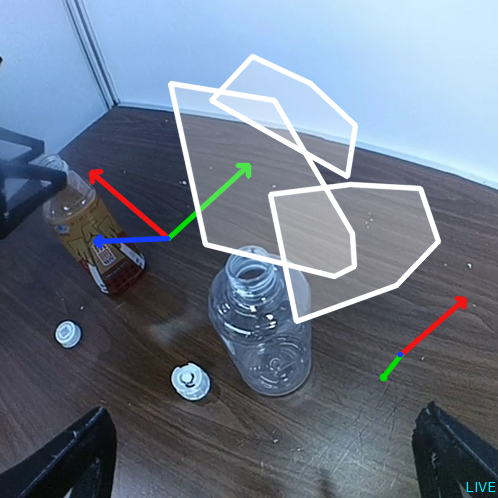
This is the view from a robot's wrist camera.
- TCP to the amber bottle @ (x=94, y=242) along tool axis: 25.1 centimetres
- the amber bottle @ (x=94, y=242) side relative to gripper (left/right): Left
